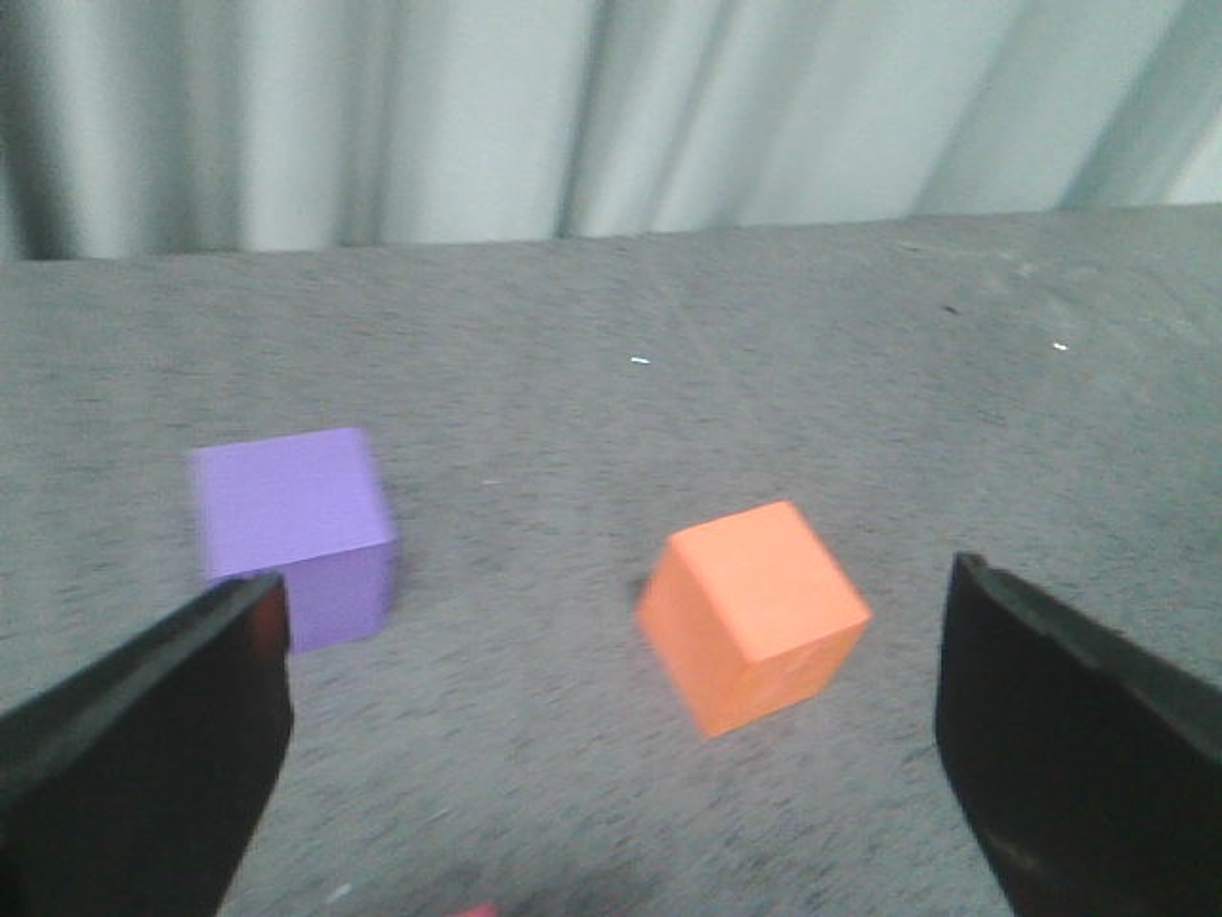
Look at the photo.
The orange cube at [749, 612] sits three hundred fifty-three millimetres from the camera.
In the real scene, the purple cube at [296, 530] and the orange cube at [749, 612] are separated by one hundred sixty-nine millimetres, point to point.
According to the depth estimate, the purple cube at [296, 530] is three hundred thirty-seven millimetres from the camera.
